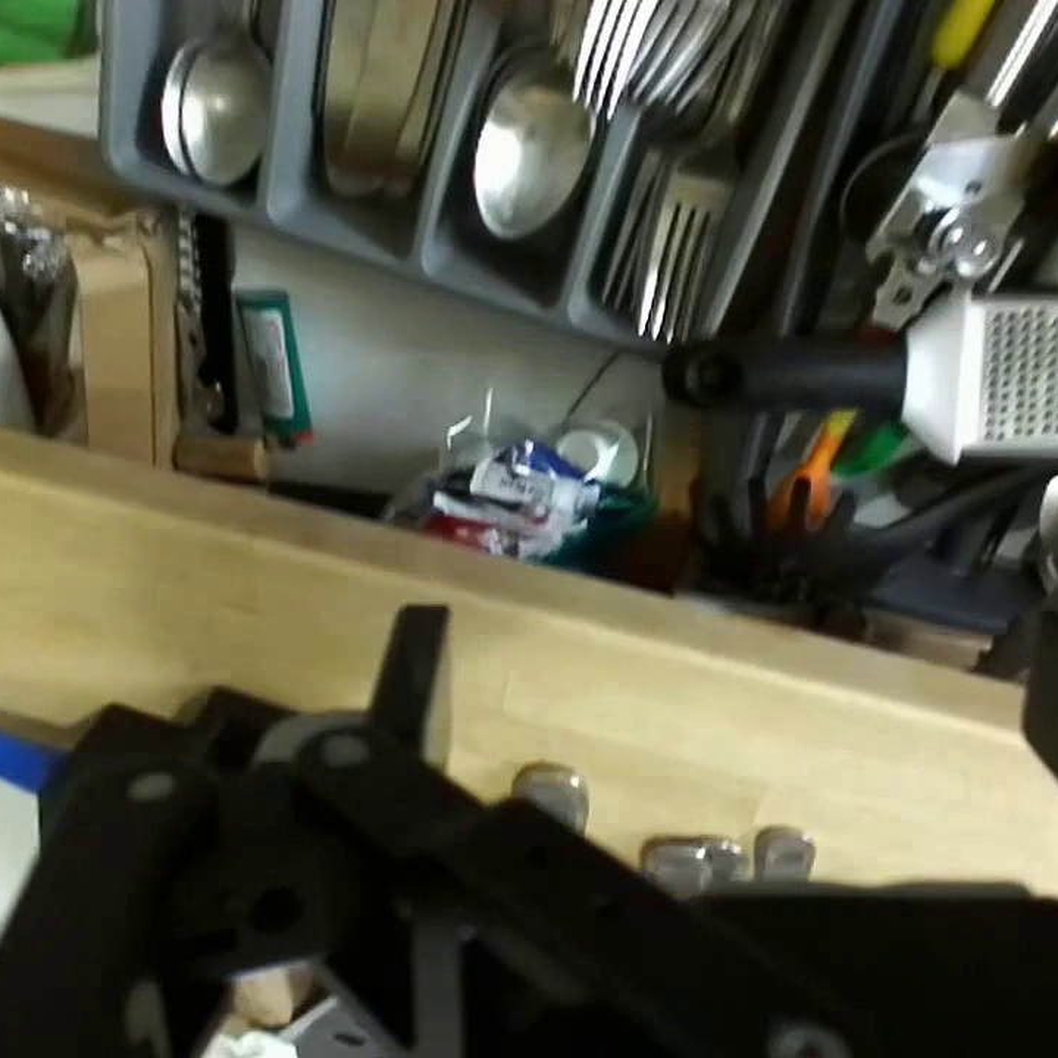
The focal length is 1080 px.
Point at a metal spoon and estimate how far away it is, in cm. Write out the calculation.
Position in the image: (541, 130)
Endpoints: (503, 239), (561, 66)
Size in pixels = √((561 − 503)² + (239 − 66)²) = 182 px
Real size ≈ 6.6 cm
Depth = focal length × real size ÷ size in pixels = 1080 × 6.6 ÷ 182 = 39.2 cm
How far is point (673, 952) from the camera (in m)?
0.078
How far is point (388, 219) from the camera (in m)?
0.448
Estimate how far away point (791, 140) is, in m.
0.381
